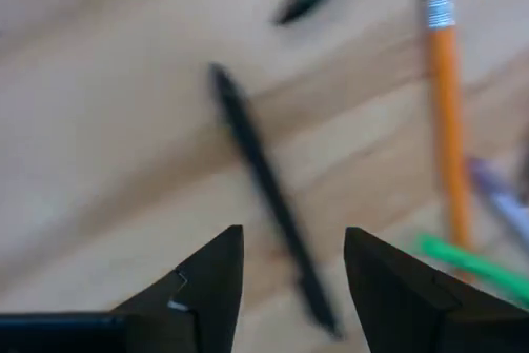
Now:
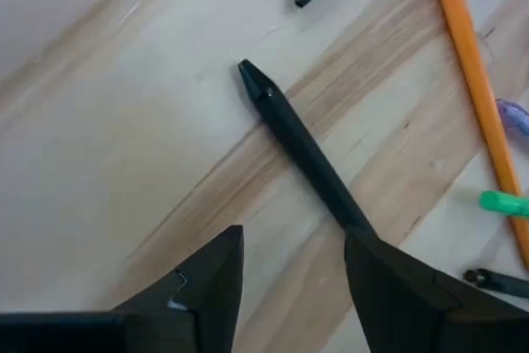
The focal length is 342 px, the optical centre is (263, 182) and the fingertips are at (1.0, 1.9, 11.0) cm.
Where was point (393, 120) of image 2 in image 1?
[356, 146]
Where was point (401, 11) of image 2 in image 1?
[386, 48]
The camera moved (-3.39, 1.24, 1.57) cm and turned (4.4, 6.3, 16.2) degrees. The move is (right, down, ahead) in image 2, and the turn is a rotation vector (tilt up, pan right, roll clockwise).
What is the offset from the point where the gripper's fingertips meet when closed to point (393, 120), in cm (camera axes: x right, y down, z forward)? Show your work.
Same point in image 1: (356, 146)
Lens distortion: small
Without the rotation = (356, 146) rotated by (-4.4, -6.3, -16.2) degrees = (307, 154)
Disparity in x = 307 - 393 = -86 px
Pixels from centre = 307 - 263 = 44 px
Depth = (focal length * move right - pixels from centre * move ahead) / disparity = (342 * (-3.39) - 44 * 1.57) / (-86) = (-1159.38 - 69.08) / (-86) = -1228.46 / (-86) = 14.3 cm
Right of the camera = (x - centre x) * depth / focal length = (393 - 263) * 14.3 / 342 = 5.4 cm
Down from the camera = (y - centre y) * depth / focal length = (120 - 182) * 14.3 / 342 = -2.6 cm
From the fingertips = (right, down, depth) - fingertips = (5.4, -2.6, 14.3) - (1.0, 1.9, 11.0) = (4.4, -4.5, 3.3) cm
Between the fingers? no
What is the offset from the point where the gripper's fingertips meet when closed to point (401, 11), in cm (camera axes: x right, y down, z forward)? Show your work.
Same point in image 1: (386, 48)
Lens distortion: small
Without the rotation = (386, 48) rotated by (-4.4, -6.3, -16.2) degrees = (307, 58)
Disparity in x = 307 - 401 = -94 px
Pixels from centre = 307 - 263 = 44 px
Depth = (focal length * move right - pixels from centre * move ahead) / disparity = (342 * (-3.39) - 44 * 1.57) / (-94) = (-1159.38 - 69.08) / (-94) = -1228.46 / (-94) = 13.1 cm
Right of the camera = (x - centre x) * depth / focal length = (401 - 263) * 13.1 / 342 = 5.3 cm
Down from the camera = (y - centre y) * depth / focal length = (11 - 182) * 13.1 / 342 = -6.5 cm
From the fingertips = (right, down, depth) - fingertips = (5.3, -6.5, 13.1) - (1.0, 1.9, 11.0) = (4.3, -8.4, 2.1) cm
Between the fingers? no
